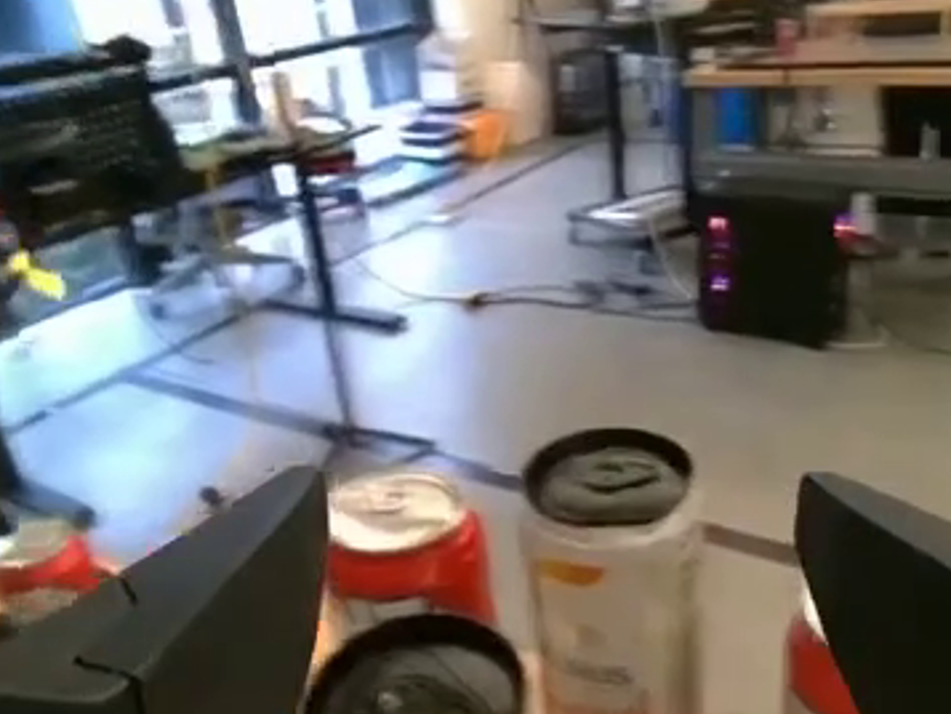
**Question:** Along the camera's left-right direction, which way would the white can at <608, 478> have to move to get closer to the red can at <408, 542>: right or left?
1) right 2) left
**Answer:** 2

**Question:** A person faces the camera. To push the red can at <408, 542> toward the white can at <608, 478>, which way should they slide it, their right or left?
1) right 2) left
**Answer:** 2

